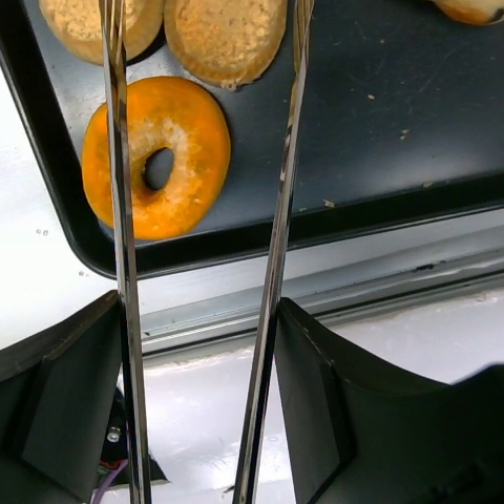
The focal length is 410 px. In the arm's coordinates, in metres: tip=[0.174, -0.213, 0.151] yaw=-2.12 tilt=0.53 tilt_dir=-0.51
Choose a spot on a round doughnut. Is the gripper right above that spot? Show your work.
Round doughnut: pixel (183, 156)
Where the gripper would land: (211, 210)
Offset right in the picture ≈ -0.015 m
Offset up in the picture ≈ 0.039 m
Picture right, in the arm's axes = (cos(yaw), sin(yaw)) = (cos(-2.12), sin(-2.12)) = (-0.522, -0.853)
Picture up, in the arm's axes = (-sin(yaw), cos(yaw)) = (0.853, -0.522)
Move = offset right · picture right + offset up · picture up = -0.015 · (-0.522, -0.853) + 0.039 · (0.853, -0.522) = (0.041, -0.008) m
Goal = tip + move = (0.174, -0.213) + (0.041, -0.008) = (0.215, -0.221) m
Length of the move = √(0.041² + (-0.008)²) = 0.042 m
Lined up (within 0.02 m)? 0.042 ≥ 0.02, so no
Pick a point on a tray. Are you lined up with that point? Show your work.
Tray: pixel (403, 105)
Where the gripper would land: (211, 210)
Offset right in the picture ≈ 0.116 m
Offset up in the picture ≈ 0.067 m
Picture right, in the arm's axes = (cos(yaw), sin(yaw)) = (cos(-2.12), sin(-2.12)) = (-0.522, -0.853)
Picture up, in the arm's axes = (-sin(yaw), cos(yaw)) = (0.853, -0.522)
Move = offset right · picture right + offset up · picture up = 0.116 · (-0.522, -0.853) + 0.067 · (0.853, -0.522) = (-0.003, -0.134) m
Goal = tip + move = (0.174, -0.213) + (-0.003, -0.134) = (0.171, -0.347) m
Length of the move = √((-0.003)² + (-0.134)²) = 0.134 m
Lined up (within 0.02 m)? 0.134 ≥ 0.02, so no
